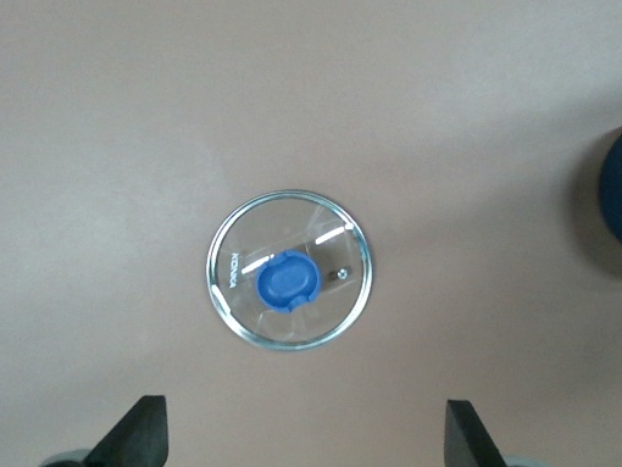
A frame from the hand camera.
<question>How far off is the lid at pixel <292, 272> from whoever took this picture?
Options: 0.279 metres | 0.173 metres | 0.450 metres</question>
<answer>0.450 metres</answer>
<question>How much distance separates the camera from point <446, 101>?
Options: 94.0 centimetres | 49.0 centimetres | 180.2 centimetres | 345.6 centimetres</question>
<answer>49.0 centimetres</answer>
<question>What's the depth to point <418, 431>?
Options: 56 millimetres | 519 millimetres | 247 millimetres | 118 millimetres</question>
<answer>519 millimetres</answer>
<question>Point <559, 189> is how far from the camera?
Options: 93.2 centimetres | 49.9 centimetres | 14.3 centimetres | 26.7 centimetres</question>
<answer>49.9 centimetres</answer>
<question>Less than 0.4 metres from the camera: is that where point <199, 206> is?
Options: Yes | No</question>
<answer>No</answer>
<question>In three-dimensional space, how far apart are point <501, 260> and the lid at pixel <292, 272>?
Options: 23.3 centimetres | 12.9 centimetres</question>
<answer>23.3 centimetres</answer>
